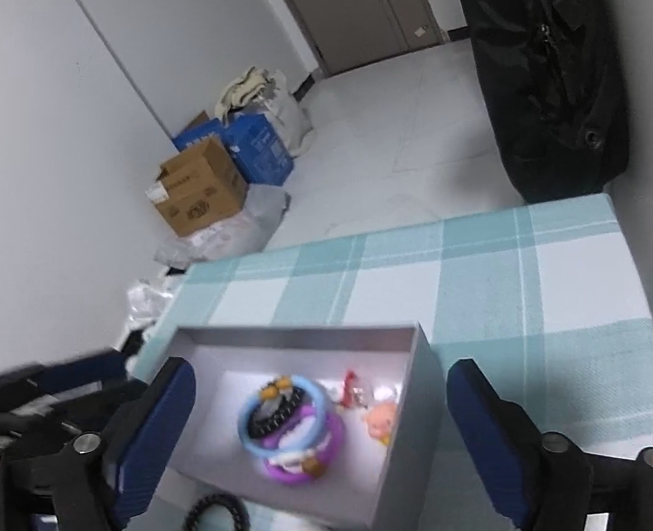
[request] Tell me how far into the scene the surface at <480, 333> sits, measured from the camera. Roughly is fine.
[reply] 22 cm.
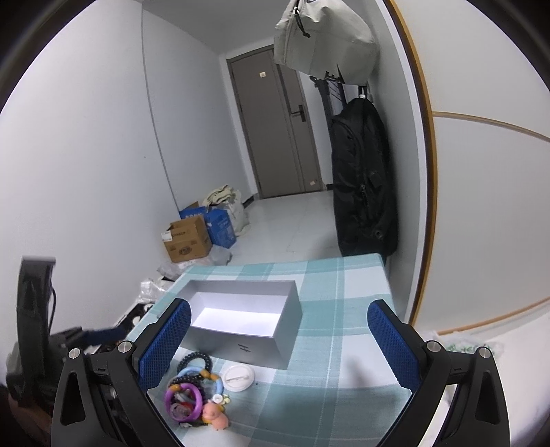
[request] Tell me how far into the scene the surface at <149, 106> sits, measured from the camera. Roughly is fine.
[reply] 107 cm.
